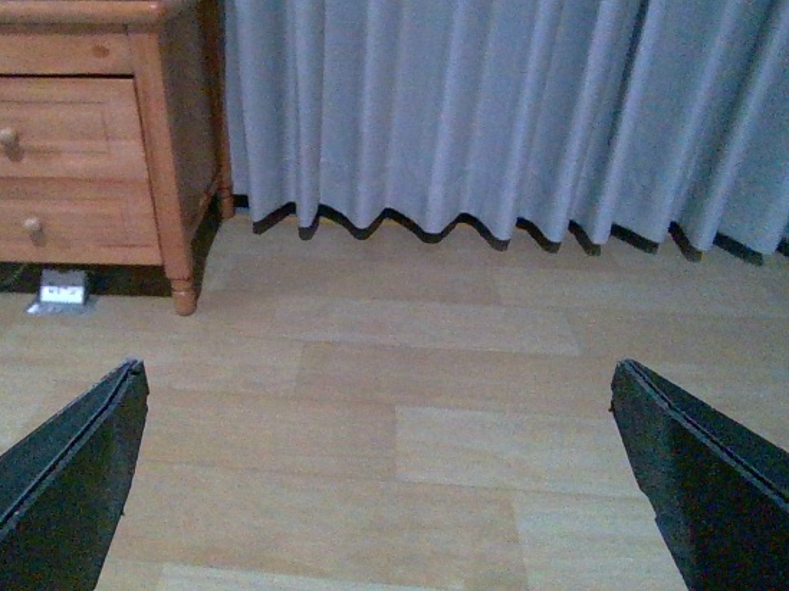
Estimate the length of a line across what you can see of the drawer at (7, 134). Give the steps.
Real size ≈ 14.1 cm
Edges: (7, 176), (8, 80)
Size in the image = √((8 - 7)² + (176 - 80)²) = 96 px
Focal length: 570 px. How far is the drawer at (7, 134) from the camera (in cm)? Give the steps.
Depth = focal length · real size / size in the image = 570 · 14.1 / 96 = 83.7 cm
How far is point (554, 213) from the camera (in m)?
1.139
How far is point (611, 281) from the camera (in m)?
1.092
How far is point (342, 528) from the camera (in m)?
0.661
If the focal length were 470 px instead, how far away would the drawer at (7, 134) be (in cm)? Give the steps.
Depth = focal length · real size / size in the image = 470 · 14.1 / 96 = 69.0 cm
